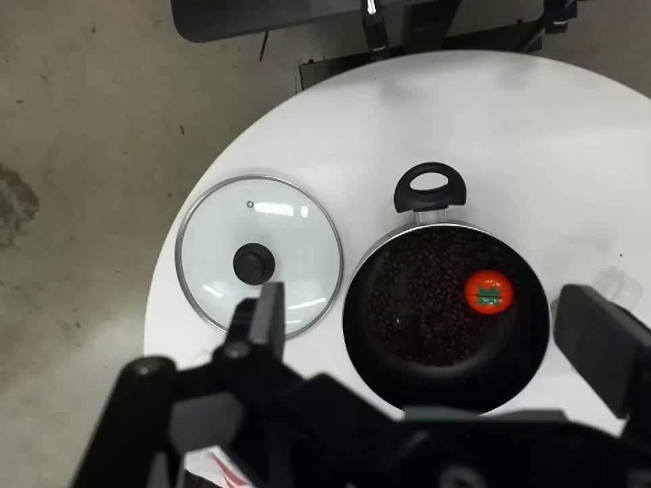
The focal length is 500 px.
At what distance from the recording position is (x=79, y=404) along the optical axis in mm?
1820

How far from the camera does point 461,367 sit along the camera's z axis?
27.92 inches

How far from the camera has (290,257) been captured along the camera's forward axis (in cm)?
73.5

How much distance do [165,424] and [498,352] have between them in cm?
67.2

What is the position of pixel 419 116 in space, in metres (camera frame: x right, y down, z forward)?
(0.127, -0.171, 0.670)

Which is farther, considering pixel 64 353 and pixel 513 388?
pixel 64 353

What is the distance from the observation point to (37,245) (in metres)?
1.74

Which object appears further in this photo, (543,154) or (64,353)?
(64,353)

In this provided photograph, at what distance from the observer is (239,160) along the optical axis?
72.5cm

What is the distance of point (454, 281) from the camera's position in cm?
69.4

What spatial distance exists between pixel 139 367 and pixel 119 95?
168.8 cm

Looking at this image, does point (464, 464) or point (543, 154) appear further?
point (543, 154)

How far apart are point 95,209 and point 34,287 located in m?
0.39

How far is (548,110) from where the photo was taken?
0.64 metres

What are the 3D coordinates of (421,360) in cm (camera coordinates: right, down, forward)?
(13.8, 16.8, 71.7)

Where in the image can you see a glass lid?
[304, 237]

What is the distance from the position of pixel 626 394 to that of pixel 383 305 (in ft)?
1.94

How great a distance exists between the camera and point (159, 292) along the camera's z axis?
785 mm
